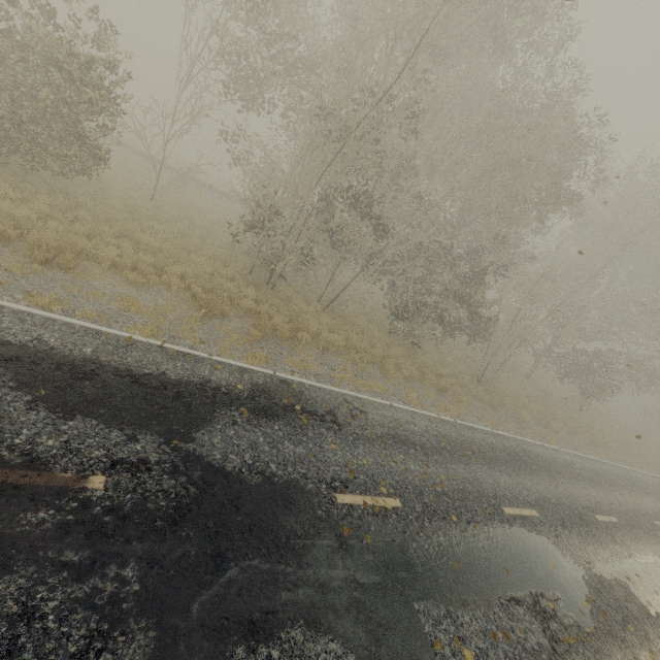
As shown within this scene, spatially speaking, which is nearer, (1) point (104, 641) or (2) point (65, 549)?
(1) point (104, 641)

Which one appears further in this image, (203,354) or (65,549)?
(203,354)

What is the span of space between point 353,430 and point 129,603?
17.3 ft

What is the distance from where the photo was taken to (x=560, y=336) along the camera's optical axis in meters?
23.2

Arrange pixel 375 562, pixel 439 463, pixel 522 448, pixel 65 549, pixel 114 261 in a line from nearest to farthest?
pixel 65 549
pixel 375 562
pixel 439 463
pixel 114 261
pixel 522 448

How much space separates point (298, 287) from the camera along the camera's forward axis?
1598cm

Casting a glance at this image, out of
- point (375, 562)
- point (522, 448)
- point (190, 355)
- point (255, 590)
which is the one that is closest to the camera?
point (255, 590)

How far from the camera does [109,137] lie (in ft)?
82.7

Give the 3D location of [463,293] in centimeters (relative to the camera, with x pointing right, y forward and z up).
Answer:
(608, 1502, 167)

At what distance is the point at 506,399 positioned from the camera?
17781 mm

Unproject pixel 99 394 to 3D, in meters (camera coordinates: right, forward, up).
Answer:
(-3.58, 5.13, -1.00)

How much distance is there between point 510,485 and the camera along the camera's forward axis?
9398mm

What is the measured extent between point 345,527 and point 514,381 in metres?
22.5

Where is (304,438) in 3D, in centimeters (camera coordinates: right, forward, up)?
(-51, 665, -219)

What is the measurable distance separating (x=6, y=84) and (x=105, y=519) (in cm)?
1371

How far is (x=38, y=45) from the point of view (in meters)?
9.74

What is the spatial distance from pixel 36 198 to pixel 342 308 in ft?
41.4

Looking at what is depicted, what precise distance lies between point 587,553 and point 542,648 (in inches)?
172

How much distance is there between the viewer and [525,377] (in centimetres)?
2719

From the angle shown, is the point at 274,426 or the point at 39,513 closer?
the point at 39,513

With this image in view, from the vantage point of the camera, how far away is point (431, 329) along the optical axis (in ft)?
51.6

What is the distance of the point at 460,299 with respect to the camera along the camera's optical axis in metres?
15.6
